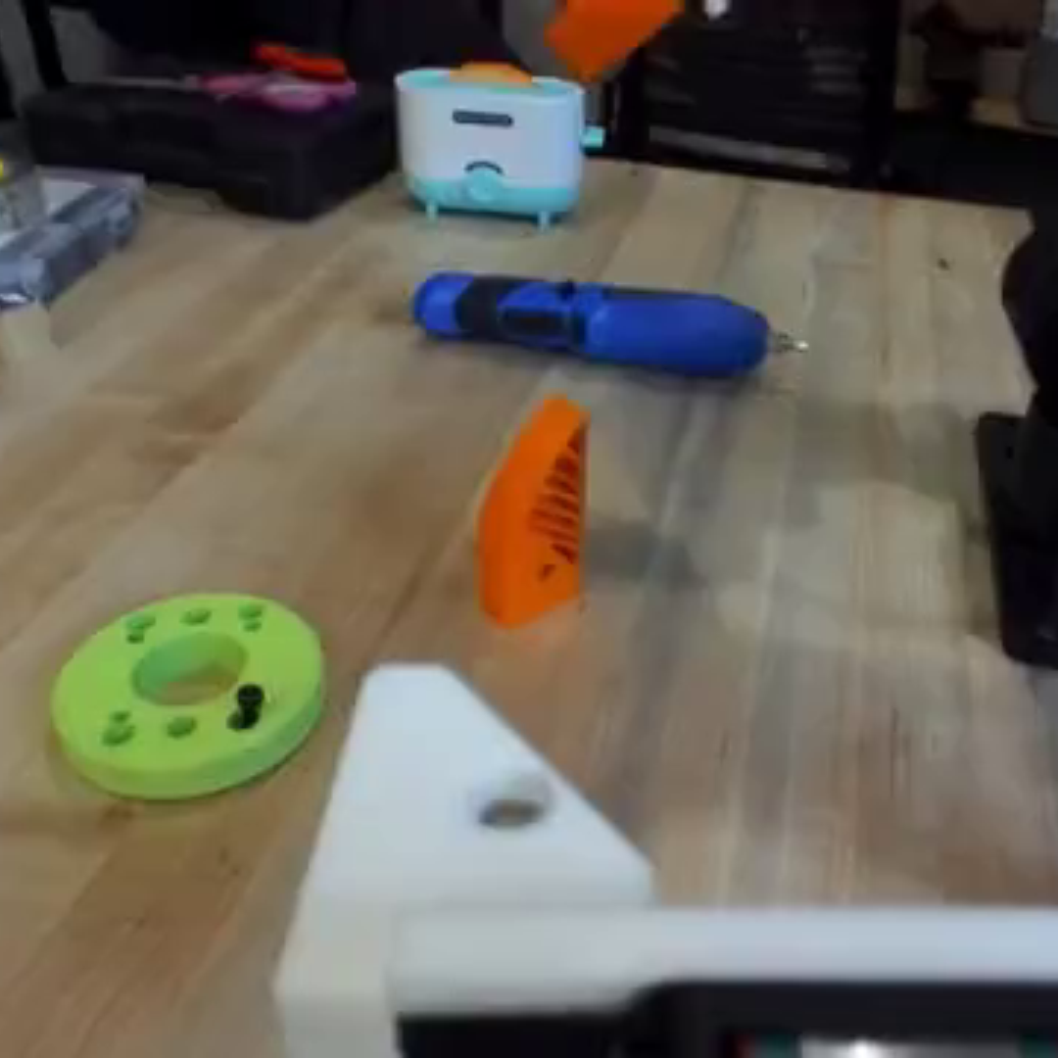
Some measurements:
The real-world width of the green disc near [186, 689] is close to 0.09 m.
